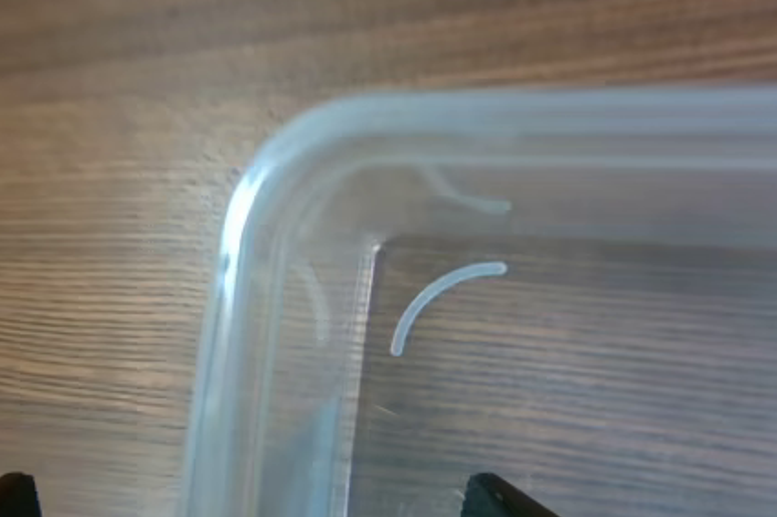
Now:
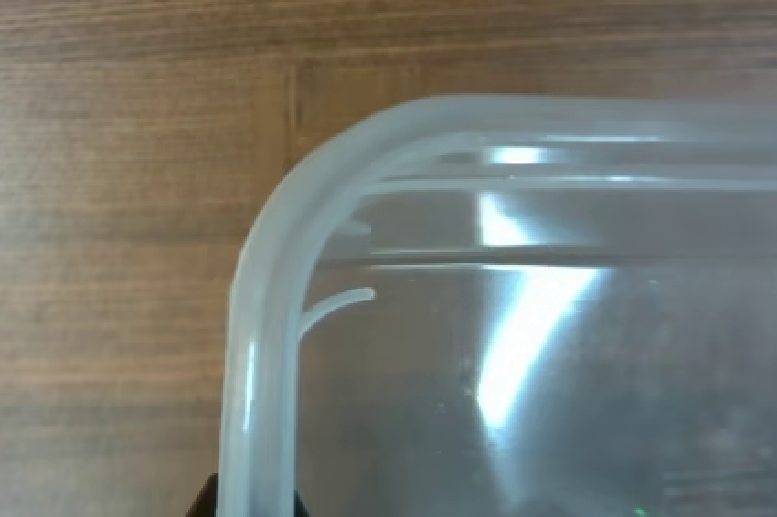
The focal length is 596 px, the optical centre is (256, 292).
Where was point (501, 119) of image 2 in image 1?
out of view
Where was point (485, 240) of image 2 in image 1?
out of view
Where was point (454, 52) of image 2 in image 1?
out of view
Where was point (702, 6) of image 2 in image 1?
out of view
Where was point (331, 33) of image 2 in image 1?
out of view
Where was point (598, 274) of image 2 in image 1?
out of view
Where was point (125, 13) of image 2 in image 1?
out of view
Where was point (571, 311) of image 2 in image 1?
out of view
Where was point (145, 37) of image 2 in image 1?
out of view
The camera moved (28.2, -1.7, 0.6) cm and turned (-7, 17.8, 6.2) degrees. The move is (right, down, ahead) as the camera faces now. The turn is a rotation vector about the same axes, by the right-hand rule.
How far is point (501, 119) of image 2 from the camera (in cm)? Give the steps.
In image 1: out of view, so can't triangulate
Depth ≈ 17.4 cm
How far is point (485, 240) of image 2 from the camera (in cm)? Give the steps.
In image 1: out of view, so can't triangulate
Depth ≈ 18.1 cm
